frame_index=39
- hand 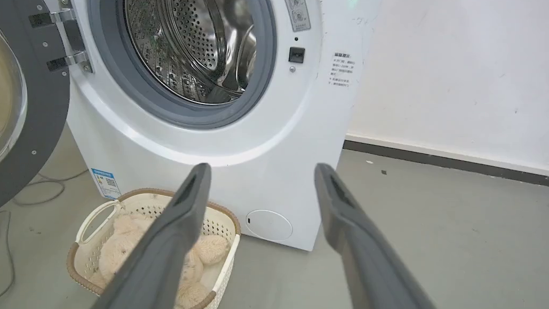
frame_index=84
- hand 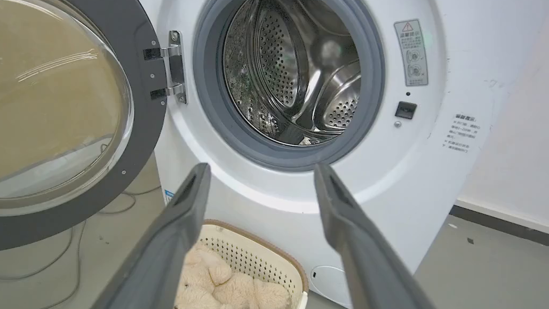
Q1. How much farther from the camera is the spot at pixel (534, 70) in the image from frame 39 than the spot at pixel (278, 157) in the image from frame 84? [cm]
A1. 24.7 centimetres

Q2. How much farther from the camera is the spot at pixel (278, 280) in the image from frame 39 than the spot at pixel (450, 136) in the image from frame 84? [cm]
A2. 26.6 centimetres

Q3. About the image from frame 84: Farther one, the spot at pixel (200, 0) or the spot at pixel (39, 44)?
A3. The spot at pixel (200, 0)

